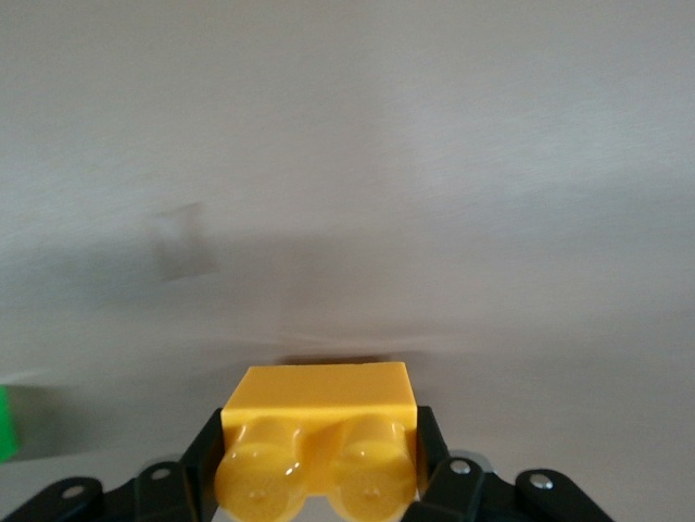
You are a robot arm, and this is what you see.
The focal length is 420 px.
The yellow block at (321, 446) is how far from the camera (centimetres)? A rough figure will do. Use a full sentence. In camera coordinates, the yellow block at (321, 446) has a depth of 13 cm.
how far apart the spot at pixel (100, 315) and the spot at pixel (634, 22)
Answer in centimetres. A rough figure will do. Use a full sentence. The estimated distance from the spot at pixel (634, 22) to the spot at pixel (100, 315) is 25 cm.
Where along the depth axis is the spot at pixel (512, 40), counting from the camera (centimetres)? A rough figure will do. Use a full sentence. The estimated depth of the spot at pixel (512, 40) from the camera is 17 cm.
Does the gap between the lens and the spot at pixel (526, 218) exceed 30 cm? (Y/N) N
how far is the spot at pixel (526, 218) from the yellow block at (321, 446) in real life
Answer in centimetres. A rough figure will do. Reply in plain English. Straight-line distance, the yellow block at (321, 446) to the spot at pixel (526, 218): 12 cm.
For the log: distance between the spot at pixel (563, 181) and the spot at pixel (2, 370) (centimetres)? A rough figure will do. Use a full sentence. The spot at pixel (563, 181) and the spot at pixel (2, 370) are 25 cm apart.
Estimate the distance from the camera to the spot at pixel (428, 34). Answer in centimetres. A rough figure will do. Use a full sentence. The distance from the camera to the spot at pixel (428, 34) comes out to 17 cm.
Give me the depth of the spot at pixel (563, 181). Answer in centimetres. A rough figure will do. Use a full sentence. The picture puts the spot at pixel (563, 181) at a depth of 18 cm.
